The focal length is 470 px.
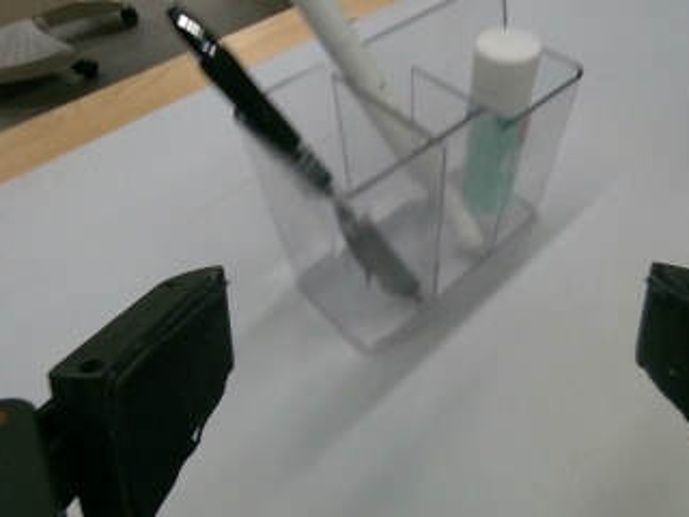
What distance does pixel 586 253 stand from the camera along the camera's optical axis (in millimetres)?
231

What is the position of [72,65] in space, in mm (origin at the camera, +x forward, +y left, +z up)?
(1561, 861, 614)

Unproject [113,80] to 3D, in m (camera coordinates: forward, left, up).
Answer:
(1.562, 0.737, 0.570)

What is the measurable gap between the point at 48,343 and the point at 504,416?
215 mm

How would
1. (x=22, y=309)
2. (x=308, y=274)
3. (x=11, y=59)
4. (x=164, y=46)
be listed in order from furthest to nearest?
(x=164, y=46), (x=11, y=59), (x=22, y=309), (x=308, y=274)

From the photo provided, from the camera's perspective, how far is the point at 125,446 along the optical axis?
63mm

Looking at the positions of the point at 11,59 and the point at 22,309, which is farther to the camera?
the point at 11,59

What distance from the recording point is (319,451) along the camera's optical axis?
0.190 meters

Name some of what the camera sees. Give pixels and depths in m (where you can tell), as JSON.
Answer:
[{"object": "white stick", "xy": [382, 98], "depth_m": 0.175}, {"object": "clear organizer", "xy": [436, 216]}, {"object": "black pen", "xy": [285, 138], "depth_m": 0.163}, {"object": "white-capped tube", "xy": [500, 119], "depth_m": 0.165}]

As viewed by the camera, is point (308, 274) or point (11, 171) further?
point (11, 171)

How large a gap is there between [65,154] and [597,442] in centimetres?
38.5

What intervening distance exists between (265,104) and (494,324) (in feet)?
0.454

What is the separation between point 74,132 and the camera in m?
0.375

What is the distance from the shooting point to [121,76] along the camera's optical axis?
157.6 cm

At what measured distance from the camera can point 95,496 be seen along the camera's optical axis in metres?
0.065

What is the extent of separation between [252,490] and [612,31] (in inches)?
16.09

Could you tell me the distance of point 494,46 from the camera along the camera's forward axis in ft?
0.620

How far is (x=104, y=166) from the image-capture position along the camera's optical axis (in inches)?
12.37
